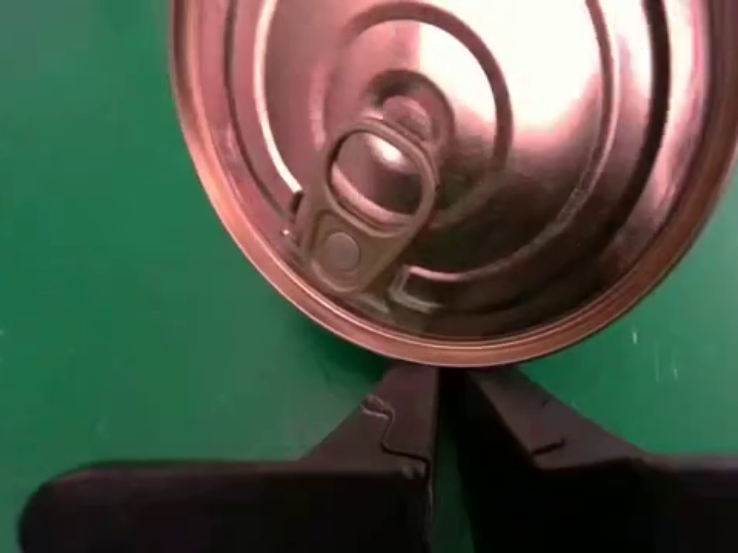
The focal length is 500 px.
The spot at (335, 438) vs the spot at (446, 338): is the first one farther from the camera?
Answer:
nope
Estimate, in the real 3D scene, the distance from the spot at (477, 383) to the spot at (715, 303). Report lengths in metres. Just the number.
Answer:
0.087
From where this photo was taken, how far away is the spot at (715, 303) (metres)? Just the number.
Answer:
0.125
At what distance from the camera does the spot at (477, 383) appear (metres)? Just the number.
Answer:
0.080
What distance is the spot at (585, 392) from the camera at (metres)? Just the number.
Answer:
0.113
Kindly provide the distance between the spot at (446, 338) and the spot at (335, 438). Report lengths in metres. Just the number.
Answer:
0.031
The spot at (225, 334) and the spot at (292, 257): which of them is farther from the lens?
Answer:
spot at (225, 334)
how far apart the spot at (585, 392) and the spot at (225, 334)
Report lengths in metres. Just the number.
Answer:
0.087
